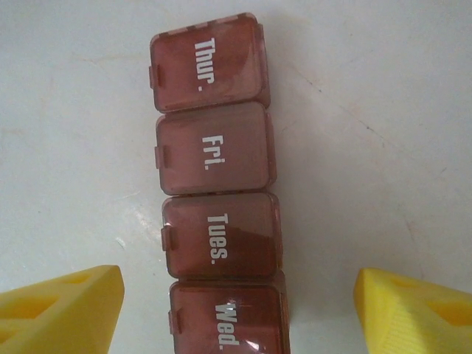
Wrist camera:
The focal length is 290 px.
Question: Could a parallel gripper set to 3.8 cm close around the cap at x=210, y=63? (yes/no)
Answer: yes

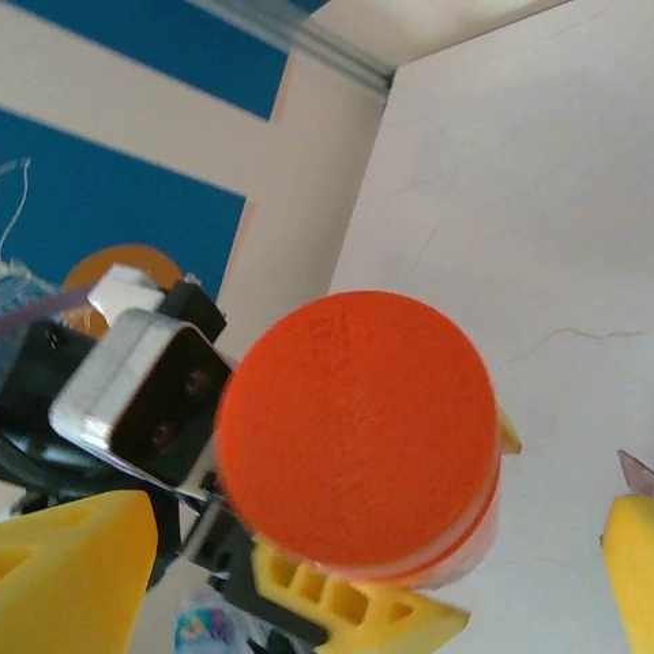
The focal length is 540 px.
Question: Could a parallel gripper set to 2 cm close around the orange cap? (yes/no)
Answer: no

